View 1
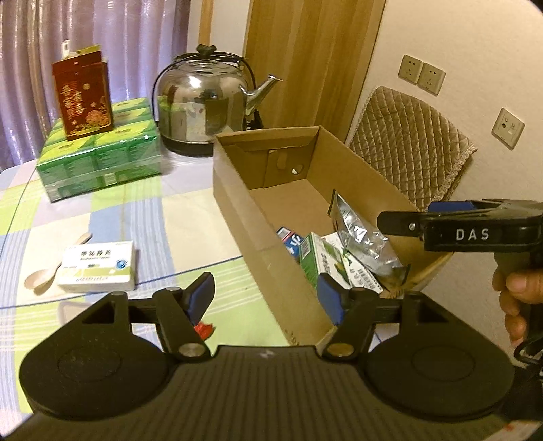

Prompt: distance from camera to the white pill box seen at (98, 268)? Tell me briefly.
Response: It's about 27.8 centimetres away.

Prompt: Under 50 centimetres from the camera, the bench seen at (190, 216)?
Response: Yep

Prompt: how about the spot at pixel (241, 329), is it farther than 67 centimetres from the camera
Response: Nope

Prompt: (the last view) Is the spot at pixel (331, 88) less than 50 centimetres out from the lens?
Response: Nope

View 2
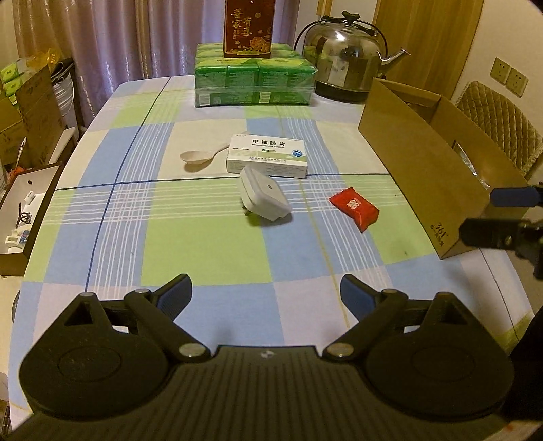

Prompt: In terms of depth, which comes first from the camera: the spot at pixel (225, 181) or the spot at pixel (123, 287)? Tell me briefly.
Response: The spot at pixel (123, 287), by the look of it.

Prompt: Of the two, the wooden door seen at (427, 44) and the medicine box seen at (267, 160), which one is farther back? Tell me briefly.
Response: The wooden door is further away.

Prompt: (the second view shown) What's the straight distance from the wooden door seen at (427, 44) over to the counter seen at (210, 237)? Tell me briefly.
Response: Roughly 87.7 centimetres in a straight line.

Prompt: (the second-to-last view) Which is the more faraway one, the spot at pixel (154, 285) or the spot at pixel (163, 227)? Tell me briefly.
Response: That would be the spot at pixel (163, 227).

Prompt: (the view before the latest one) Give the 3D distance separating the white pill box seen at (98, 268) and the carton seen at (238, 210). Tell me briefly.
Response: About 20.8 centimetres apart.

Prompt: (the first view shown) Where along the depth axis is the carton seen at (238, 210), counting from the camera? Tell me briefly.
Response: About 32.3 centimetres from the camera.

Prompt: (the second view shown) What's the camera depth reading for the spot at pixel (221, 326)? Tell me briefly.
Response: Close to 23.8 centimetres.

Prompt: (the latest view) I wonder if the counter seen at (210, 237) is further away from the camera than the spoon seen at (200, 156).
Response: Nope

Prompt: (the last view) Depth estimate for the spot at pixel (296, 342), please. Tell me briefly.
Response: 24.2 centimetres.

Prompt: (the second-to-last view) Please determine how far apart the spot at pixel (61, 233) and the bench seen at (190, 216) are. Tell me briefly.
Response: That's roughly 24.1 centimetres.

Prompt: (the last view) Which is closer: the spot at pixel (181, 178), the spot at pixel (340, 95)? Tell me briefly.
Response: The spot at pixel (181, 178) is closer.

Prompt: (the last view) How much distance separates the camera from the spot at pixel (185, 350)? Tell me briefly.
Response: I'd estimate 6.3 centimetres.

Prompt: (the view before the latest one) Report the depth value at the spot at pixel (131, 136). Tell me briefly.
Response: It's 37.4 centimetres away.

